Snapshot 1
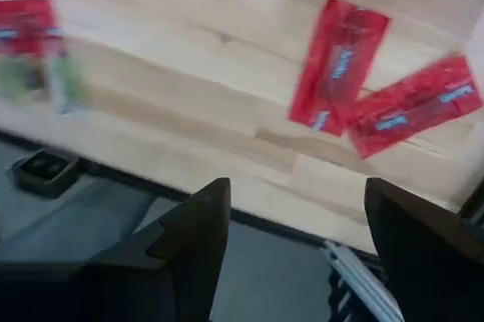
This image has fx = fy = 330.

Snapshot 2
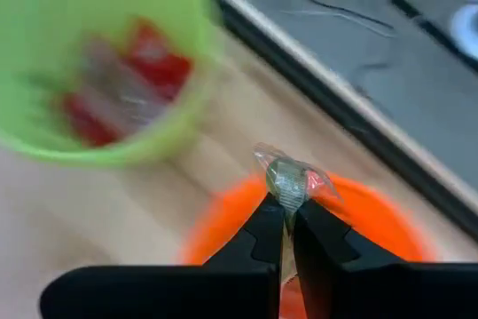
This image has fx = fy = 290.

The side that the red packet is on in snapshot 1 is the right.
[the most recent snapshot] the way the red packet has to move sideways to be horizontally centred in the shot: right.
